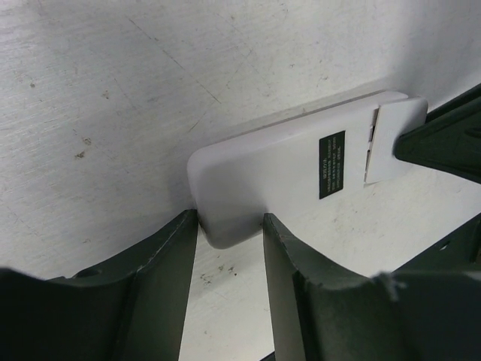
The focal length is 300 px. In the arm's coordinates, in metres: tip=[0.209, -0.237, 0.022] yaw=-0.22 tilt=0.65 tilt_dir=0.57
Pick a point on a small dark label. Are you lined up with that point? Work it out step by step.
Small dark label: pixel (331, 146)
Going straight down, the gripper lands at: (229, 217)
Gap right in the picture ≈ 0.054 m
Gap up in the picture ≈ 0.032 m
Picture right, in the arm's axes = (cos(yaw), sin(yaw)) = (cos(-0.22), sin(-0.22)) = (0.976, -0.218)
Picture up, in the arm's axes = (-sin(yaw), cos(yaw)) = (0.218, 0.976)
Move = gap right · picture right + gap up · picture up = 0.054 · (0.976, -0.218) + 0.032 · (0.218, 0.976) = (0.060, 0.019) m
Target = tip + move = (0.209, -0.237) + (0.060, 0.019) = (0.269, -0.218) m
Distance to move = √(0.060² + 0.019²) = 0.063 m
Lined up (within 0.02 m)? 0.063 ≥ 0.02, so no
